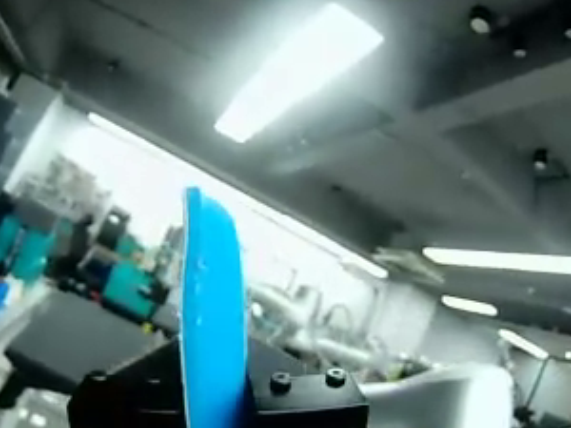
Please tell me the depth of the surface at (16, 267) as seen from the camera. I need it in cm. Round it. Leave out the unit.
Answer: 178
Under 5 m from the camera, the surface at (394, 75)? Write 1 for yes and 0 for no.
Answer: 1
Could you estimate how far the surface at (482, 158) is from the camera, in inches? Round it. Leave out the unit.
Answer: 115
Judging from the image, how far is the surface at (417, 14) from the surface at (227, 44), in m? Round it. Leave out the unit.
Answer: 1.64
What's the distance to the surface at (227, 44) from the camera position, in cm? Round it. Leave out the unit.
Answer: 312
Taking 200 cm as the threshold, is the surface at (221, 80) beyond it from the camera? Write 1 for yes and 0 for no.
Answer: 1
